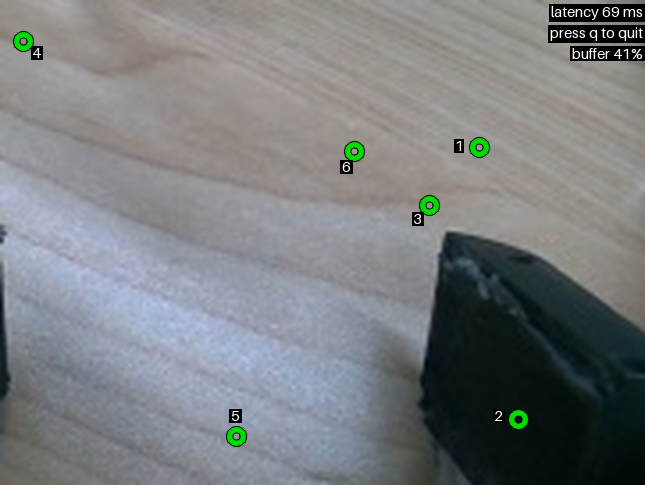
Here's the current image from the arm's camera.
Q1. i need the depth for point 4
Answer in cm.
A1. around 13.0cm

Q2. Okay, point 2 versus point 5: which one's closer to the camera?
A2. point 2

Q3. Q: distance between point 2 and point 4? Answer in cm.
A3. around 10.1cm

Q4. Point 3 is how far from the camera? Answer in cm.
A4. around 12.8cm

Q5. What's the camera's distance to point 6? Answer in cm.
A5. around 13.1cm

